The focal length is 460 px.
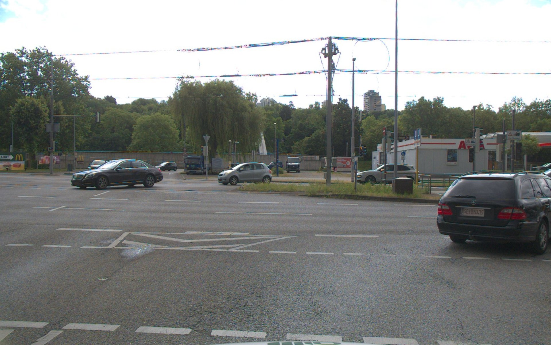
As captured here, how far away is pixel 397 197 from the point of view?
1892 cm

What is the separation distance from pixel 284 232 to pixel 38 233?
551cm

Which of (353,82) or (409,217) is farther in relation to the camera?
(353,82)

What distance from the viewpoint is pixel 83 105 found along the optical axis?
71.0m

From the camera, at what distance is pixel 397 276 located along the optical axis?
6.78m

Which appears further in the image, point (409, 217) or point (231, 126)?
point (231, 126)

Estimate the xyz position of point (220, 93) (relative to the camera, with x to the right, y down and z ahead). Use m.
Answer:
(-8.96, -10.89, 69.44)

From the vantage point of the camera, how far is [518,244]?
29.3 ft

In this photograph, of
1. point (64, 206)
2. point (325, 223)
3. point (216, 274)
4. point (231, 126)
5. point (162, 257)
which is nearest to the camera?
point (216, 274)

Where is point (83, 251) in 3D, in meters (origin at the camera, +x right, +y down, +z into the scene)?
(-3.53, 1.40, 8.31)

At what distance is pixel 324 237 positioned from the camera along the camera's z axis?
10258mm

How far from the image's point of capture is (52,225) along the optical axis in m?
11.3

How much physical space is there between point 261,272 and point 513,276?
3740mm

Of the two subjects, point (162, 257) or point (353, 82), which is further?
point (353, 82)

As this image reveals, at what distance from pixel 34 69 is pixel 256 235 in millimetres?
63613

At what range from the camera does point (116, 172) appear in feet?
80.8

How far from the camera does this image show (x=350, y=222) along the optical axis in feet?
42.4

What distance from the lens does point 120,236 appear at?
9874mm

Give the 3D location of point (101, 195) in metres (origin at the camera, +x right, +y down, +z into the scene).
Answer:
(-7.77, 1.05, 20.19)

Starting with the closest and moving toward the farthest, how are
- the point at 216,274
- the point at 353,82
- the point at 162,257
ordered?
1. the point at 216,274
2. the point at 162,257
3. the point at 353,82

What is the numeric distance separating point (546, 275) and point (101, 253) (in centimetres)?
725

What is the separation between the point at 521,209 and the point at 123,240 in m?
7.61

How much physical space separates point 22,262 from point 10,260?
25 centimetres
